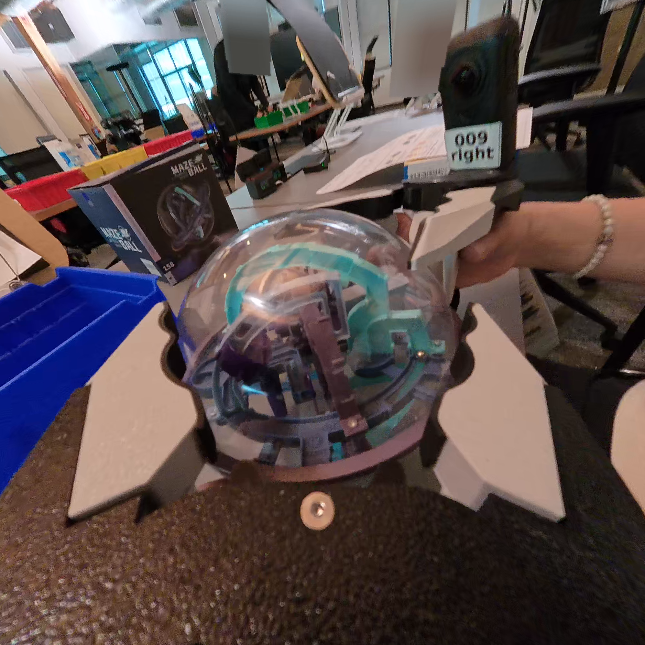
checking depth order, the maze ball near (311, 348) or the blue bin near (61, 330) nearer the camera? the maze ball
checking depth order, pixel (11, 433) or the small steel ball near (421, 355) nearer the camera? the small steel ball near (421, 355)
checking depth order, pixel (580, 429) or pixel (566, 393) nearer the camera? pixel (580, 429)
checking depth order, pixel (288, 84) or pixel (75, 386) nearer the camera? pixel (75, 386)
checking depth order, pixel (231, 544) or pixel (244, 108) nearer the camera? pixel (231, 544)
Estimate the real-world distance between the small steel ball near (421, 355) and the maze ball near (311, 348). about 4.7 cm
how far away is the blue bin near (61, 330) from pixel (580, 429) about 48.5 cm
